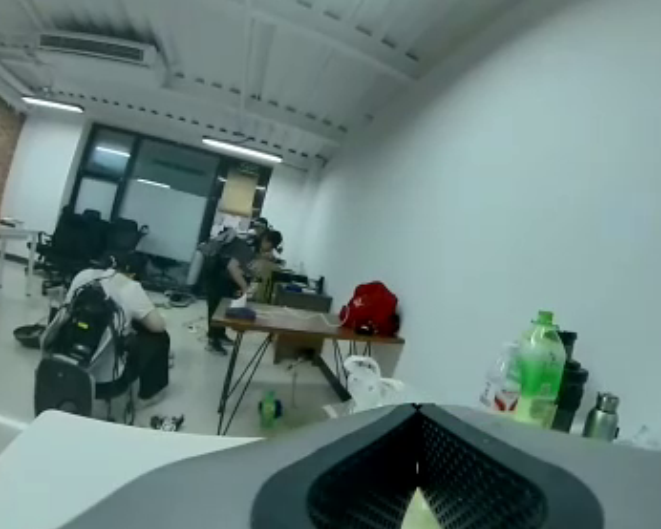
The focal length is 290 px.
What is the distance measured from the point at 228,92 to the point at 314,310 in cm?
294.3

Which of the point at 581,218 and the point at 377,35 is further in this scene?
the point at 377,35

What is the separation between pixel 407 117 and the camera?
2181mm

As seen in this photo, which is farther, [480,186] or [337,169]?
[337,169]

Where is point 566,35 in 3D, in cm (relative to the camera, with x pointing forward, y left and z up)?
(79.1, -95.7, 105.4)

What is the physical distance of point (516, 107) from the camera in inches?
41.21

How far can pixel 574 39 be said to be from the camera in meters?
0.75

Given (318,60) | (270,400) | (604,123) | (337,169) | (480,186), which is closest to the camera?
(604,123)

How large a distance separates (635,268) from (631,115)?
0.52m

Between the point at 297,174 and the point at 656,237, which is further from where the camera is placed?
the point at 297,174

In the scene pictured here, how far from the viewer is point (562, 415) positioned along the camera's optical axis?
1.457 ft

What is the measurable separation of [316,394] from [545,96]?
2497 millimetres

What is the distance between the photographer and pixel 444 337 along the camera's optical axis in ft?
4.10

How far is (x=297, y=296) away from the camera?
2895mm

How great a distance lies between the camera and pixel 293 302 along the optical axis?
114.06 inches

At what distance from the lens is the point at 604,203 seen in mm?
619

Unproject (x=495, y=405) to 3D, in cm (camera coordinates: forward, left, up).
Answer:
(41.0, -27.2, -25.0)

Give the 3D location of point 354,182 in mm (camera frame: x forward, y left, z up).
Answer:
(3051, -234, 881)

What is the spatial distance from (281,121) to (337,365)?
3089 mm

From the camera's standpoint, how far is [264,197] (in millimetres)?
4721

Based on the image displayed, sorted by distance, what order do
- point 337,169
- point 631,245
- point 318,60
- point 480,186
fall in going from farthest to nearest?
point 337,169 > point 318,60 > point 480,186 > point 631,245

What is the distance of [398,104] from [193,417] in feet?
9.54

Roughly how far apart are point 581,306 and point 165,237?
5.33m
